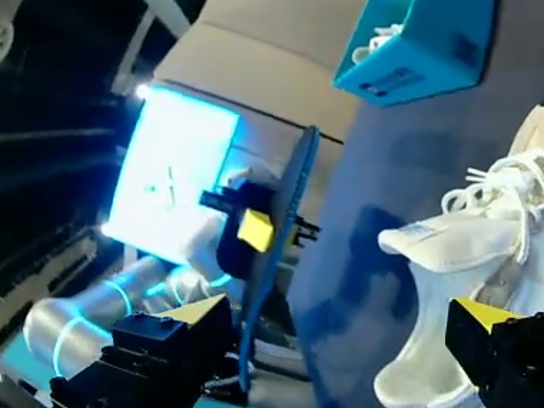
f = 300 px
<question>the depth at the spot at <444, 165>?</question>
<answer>It's roughly 37.6 cm from the lens.</answer>
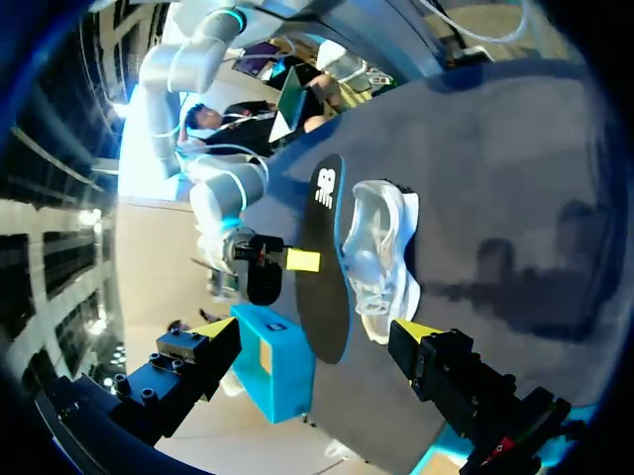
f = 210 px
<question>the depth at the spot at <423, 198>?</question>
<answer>It's roughly 34.4 cm from the lens.</answer>
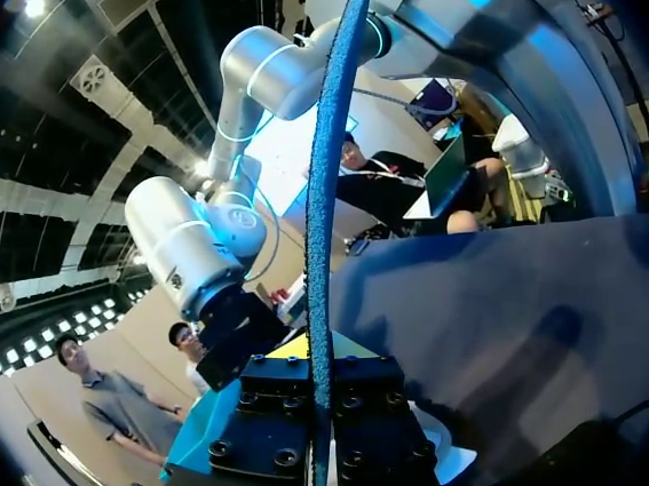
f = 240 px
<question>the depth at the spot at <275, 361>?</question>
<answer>It's roughly 8.0 cm from the lens.</answer>
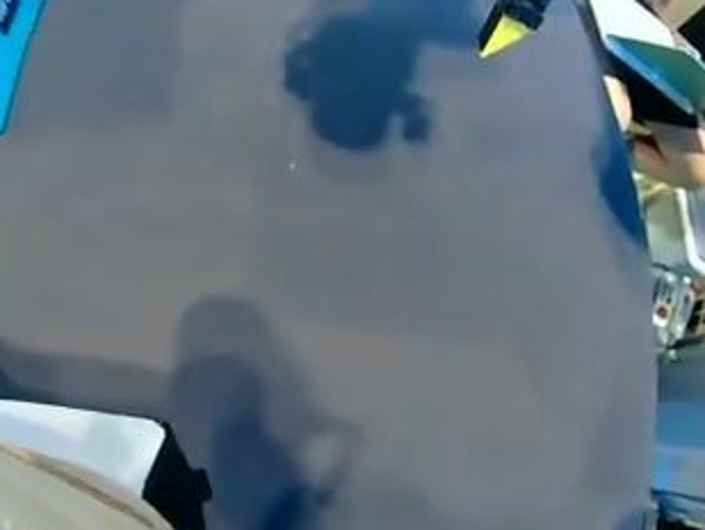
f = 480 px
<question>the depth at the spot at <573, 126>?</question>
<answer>It's roughly 48.7 cm from the lens.</answer>
